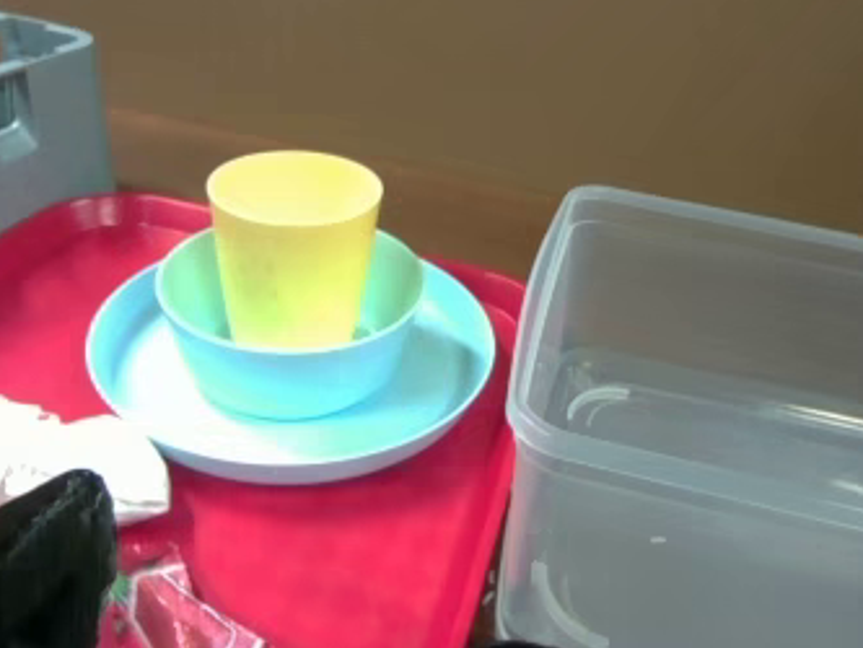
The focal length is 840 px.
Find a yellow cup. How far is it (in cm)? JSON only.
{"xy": [294, 198], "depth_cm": 37.4}
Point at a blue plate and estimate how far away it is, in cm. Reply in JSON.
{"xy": [327, 449], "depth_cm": 34.3}
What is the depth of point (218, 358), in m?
0.336
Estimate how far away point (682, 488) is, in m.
0.228
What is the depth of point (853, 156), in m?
0.586
